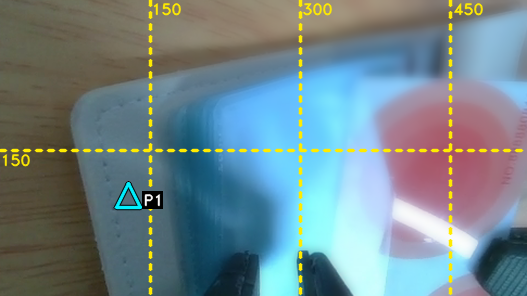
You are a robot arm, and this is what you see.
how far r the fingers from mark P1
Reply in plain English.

3.9 cm in a straight line.

